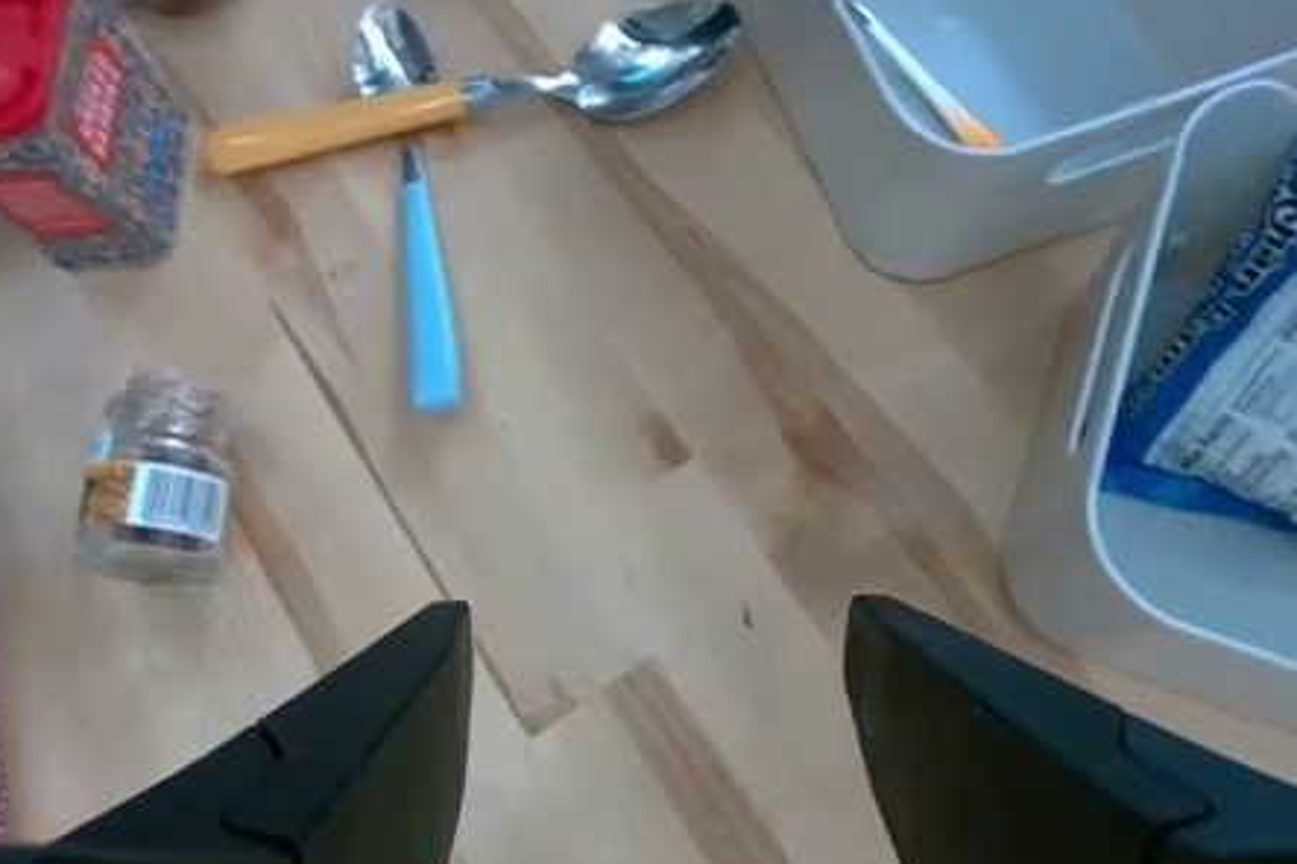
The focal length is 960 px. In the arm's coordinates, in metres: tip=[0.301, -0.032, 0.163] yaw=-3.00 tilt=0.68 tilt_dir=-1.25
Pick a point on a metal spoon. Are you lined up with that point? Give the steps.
Metal spoon: at (648, 57)
Spot straight below the gripper: (712, 735)
Offset right in the picture ≈ -0.013 m
Offset up in the picture ≈ 0.217 m
Picture right, in the arm's axes = (cos(yaw), sin(yaw)) = (cos(-3.00), sin(-3.00)) = (-0.990, -0.141)
Picture up, in the arm's axes = (-sin(yaw), cos(yaw)) = (0.141, -0.990)
Move = offset right × picture right + offset up × picture up = -0.013 × (-0.990, -0.141) + 0.217 × (0.141, -0.990) = (0.043, -0.213) m
Target = tip + move = (0.301, -0.032) + (0.043, -0.213) = (0.344, -0.245) m
Length of the move = √(0.043² + (-0.213)²) = 0.217 m
Lined up (within 0.02 m)? 0.217 ≥ 0.02, so no
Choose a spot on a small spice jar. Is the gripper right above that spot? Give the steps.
Small spice jar: at (156, 499)
Spot straight below the gripper: (712, 735)
Offset right in the picture ≈ -0.151 m
Offset up in the picture ≈ 0.062 m
Picture right, in the arm's axes = (cos(yaw), sin(yaw)) = (cos(-3.00), sin(-3.00)) = (-0.990, -0.141)
Picture up, in the arm's axes = (-sin(yaw), cos(yaw)) = (0.141, -0.990)
Move = offset right × picture right + offset up × picture up = -0.151 × (-0.990, -0.141) + 0.062 × (0.141, -0.990) = (0.158, -0.040) m
Target = tip + move = (0.301, -0.032) + (0.158, -0.040) = (0.459, -0.072) m
Length of the move = √(0.158² + (-0.040)²) = 0.163 m
Lined up (within 0.02 m)? 0.163 ≥ 0.02, so no
